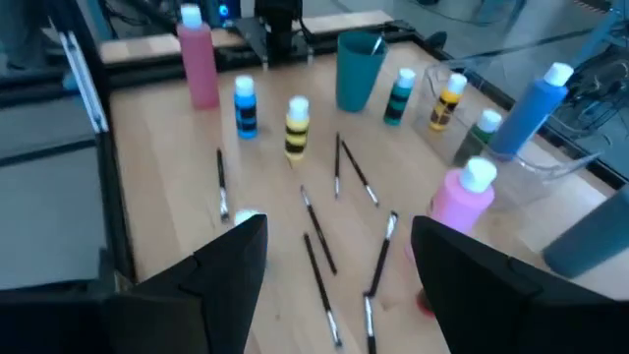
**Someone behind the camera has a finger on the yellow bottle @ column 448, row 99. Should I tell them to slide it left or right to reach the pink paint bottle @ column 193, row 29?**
left

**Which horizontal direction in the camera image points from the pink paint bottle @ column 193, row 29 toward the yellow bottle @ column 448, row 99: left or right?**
right

